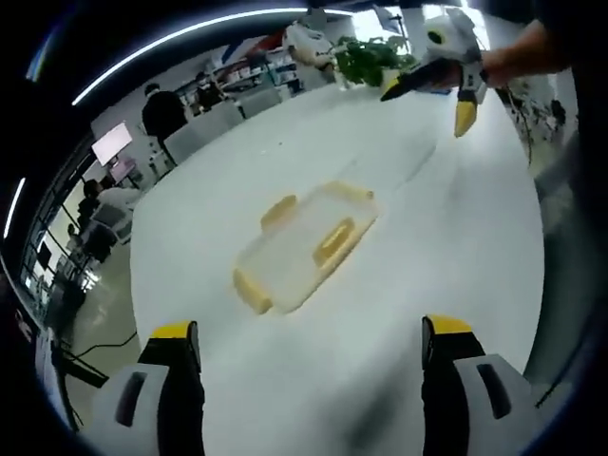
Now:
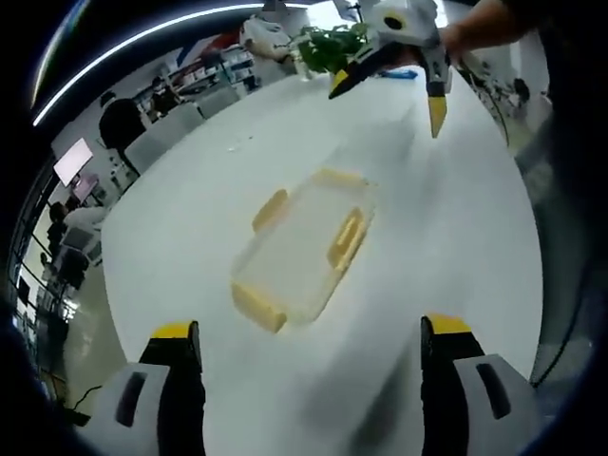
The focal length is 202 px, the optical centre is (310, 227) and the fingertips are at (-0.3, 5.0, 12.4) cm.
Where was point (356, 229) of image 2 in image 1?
[347, 235]
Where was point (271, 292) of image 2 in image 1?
[265, 281]
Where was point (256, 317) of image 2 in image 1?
[248, 300]
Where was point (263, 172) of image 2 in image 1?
[284, 177]
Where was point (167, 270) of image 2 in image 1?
[184, 253]
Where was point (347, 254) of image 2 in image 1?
[334, 256]
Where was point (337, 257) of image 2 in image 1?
[323, 258]
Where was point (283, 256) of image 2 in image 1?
[282, 252]
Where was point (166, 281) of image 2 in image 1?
[182, 262]
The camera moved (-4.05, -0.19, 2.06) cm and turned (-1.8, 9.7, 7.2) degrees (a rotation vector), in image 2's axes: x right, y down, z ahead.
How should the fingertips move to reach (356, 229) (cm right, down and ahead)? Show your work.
Match in image 1: (347, 235)
Lens distortion: small
Corrected for the turn = (347, 235) rotated by (1.8, -9.7, -7.2) degrees = (313, 226)
Parallax in x = 313 - 356 = -43 px
Pixels from centre = 313 - 310 = 3 px
Depth = (focal length * move right - pixels from centre * move ahead) / parallax = (202 * (-4.05) - 3 * 2.06) / (-43) = (-818.1 - 6.18) / (-43) = -824.28 / (-43) = 19.2 cm
Right of the camera = (x - centre x) * depth / focal length = (356 - 310) * 19.2 / 202 = 4.4 cm
Down from the camera = (y - centre y) * depth / focal length = (229 - 227) * 19.2 / 202 = 0.2 cm
Offset = (right, down, depth) - fingertips = (4.4, 0.2, 19.2) - (-0.3, 5.0, 12.4) = (4.7, -4.8, 6.8) cm
Is that point where the fingertips would close? no
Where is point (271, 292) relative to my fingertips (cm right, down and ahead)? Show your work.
Match in image 1: (265, 281)
Lens distortion: small
Corrected for the turn = (265, 281) rotated by (1.8, -9.7, -7.2) degrees = (235, 284)
Parallax in x = 235 - 271 = -36 px
Pixels from centre = 235 - 310 = -75 px
Depth = (focal length * move right - pixels from centre * move ahead) / parallax = (202 * (-4.05) - (-75) * 2.06) / (-36) = (-818.1 - (-154.5)) / (-36) = -663.6 / (-36) = 18.4 cm
Right of the camera ~ -3.7 cm
Down from the camera ~ 6.2 cm
Offset = (right, down, depth) - fingertips = (-3.7, 6.2, 18.4) - (-0.3, 5.0, 12.4) = (-3.4, 1.2, 6.0) cm
Is that point where the fingertips would close? no
